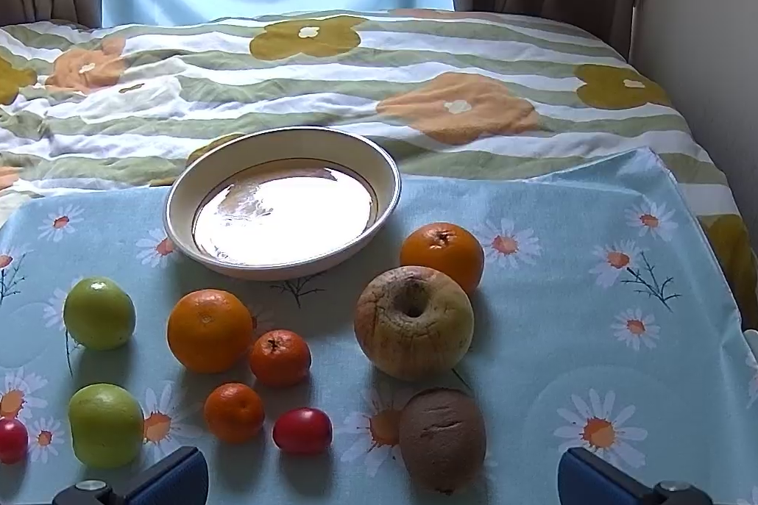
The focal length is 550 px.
Input: Range to the brown kiwi (cm)? Number only.
Output: 28.9
Input: Depth of the wrinkled yellow apple from the viewer (cm)? Number only.
Output: 31.9
Input: Find the depth of the blue daisy-print cloth. (in cm) Number only.
Output: 38.3
